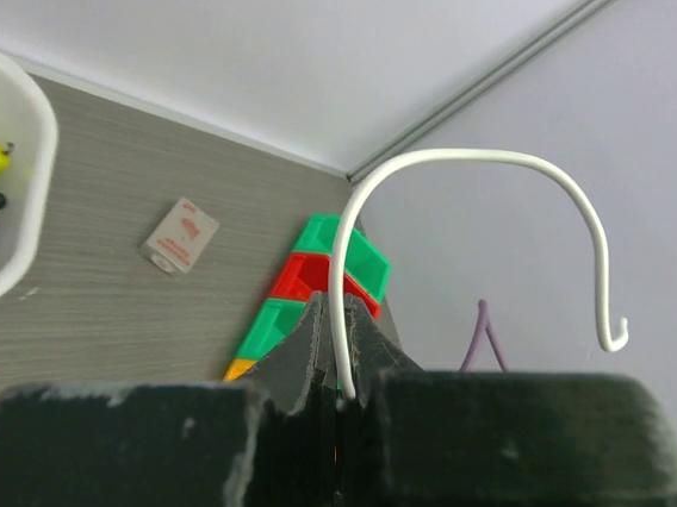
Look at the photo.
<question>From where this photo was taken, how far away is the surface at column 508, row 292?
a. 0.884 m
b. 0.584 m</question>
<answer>a</answer>
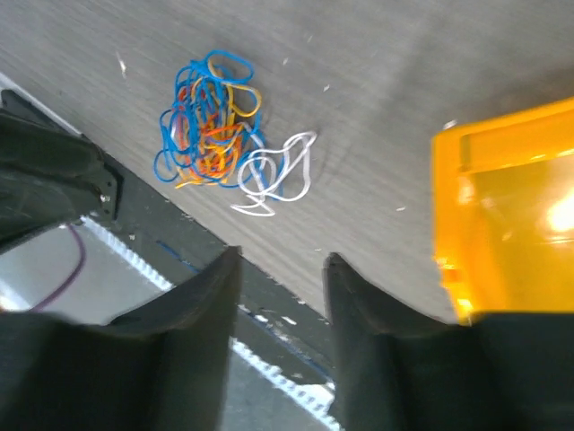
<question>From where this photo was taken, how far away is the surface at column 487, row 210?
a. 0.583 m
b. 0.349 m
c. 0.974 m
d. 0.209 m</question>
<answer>d</answer>
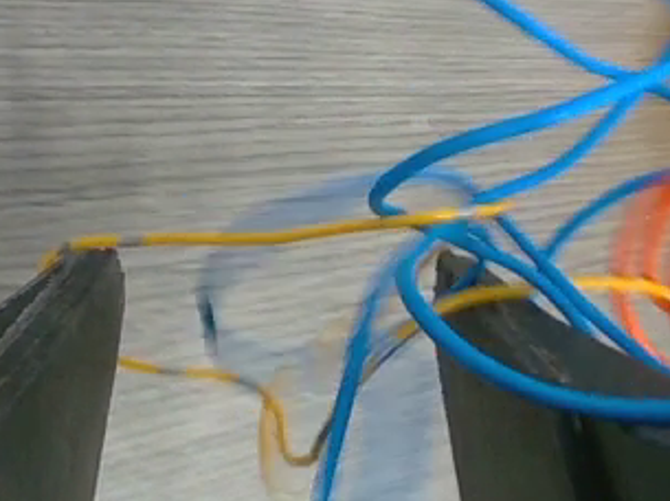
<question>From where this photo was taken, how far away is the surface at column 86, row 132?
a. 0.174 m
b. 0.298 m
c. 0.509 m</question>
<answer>a</answer>
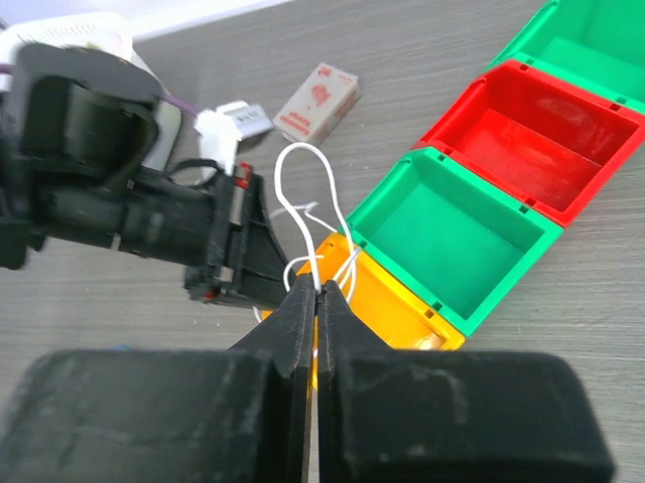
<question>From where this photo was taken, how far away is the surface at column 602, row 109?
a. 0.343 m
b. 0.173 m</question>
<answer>a</answer>
